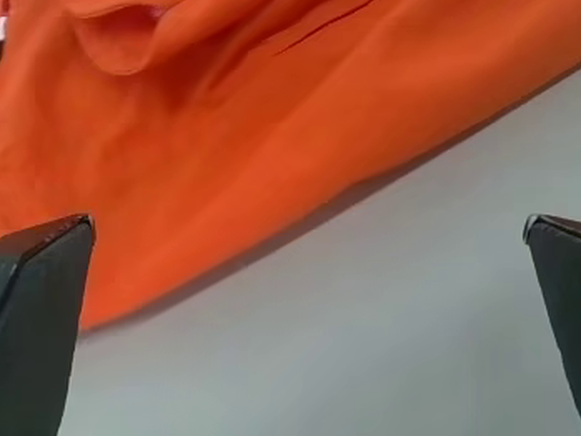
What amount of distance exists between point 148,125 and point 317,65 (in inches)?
2.22

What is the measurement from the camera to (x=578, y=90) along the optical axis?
0.577 ft

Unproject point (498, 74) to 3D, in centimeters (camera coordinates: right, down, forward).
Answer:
(5.4, -3.8, 17.5)

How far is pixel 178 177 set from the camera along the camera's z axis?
0.20 m

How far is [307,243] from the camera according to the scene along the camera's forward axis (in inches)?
6.94

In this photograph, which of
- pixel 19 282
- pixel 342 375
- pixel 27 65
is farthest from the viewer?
pixel 27 65

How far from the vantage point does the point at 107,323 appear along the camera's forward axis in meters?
0.18

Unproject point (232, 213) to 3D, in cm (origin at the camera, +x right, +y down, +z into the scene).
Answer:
(-1.6, -0.1, 18.1)

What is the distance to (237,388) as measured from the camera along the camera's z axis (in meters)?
0.16

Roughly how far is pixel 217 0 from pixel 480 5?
0.250 feet

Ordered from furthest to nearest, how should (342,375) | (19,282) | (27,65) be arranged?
1. (27,65)
2. (342,375)
3. (19,282)

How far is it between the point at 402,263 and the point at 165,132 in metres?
0.09

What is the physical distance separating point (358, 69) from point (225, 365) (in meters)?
0.09

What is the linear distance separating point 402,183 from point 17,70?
5.37 inches

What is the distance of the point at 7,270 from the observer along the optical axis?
0.07 meters

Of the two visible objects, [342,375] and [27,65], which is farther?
[27,65]

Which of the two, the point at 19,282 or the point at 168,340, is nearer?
the point at 19,282

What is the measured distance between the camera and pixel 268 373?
6.39 inches

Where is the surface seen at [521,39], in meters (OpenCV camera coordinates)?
(0.060, -0.047, 0.174)

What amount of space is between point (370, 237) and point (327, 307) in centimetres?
2.2

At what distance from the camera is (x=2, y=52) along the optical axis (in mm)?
225

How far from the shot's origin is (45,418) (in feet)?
0.26

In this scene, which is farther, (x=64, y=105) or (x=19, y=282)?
(x=64, y=105)
